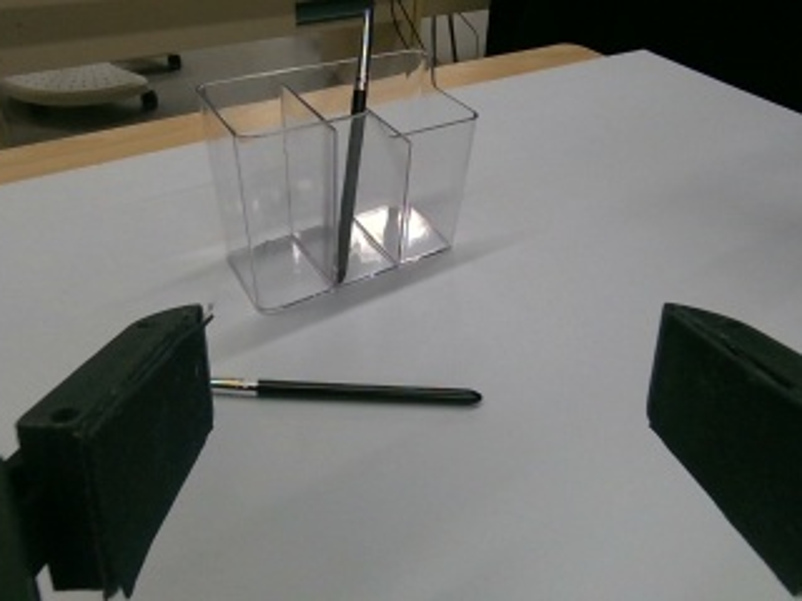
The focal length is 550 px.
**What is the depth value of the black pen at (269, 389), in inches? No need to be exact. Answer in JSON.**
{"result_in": 10}

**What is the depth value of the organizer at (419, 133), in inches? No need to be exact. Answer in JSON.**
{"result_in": 10}

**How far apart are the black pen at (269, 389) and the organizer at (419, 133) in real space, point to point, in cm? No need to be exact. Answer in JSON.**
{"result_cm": 14}

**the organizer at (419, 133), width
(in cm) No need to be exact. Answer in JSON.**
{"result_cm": 13}

